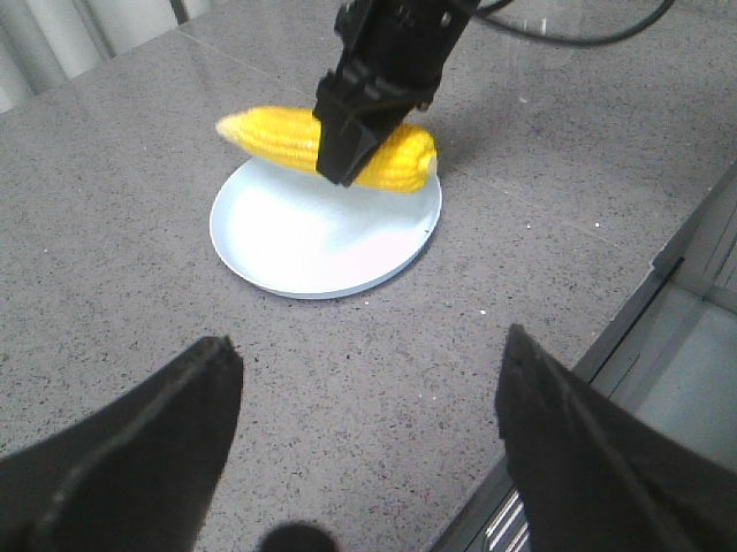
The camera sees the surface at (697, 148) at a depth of 456 millimeters.
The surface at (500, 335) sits 364 millimeters from the camera.
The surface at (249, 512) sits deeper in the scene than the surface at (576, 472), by 225 millimeters.
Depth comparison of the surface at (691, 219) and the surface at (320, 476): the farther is the surface at (691, 219).
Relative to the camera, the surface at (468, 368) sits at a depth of 351 millimeters.
